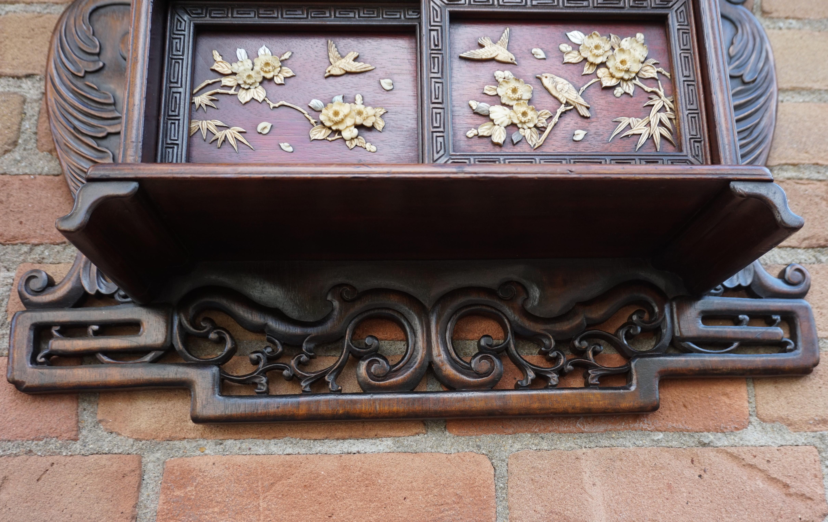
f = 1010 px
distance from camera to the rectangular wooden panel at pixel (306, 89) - 61.0 cm
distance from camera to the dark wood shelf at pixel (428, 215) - 58.9 cm
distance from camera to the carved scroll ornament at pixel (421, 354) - 63.7 cm
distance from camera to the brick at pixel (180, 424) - 63.3 cm
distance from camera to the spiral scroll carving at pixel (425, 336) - 64.1 cm
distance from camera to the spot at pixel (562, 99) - 60.8 cm
